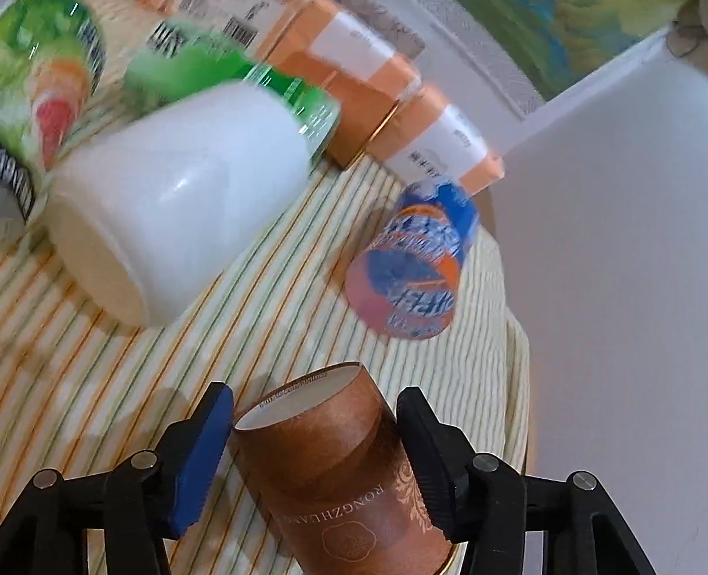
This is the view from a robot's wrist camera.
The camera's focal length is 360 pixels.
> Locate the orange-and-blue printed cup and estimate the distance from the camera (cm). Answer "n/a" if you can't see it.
<412, 266>, 19.3 cm
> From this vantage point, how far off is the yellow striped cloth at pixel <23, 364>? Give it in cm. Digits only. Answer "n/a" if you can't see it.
9.3
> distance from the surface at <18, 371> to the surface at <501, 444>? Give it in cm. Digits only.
36.5
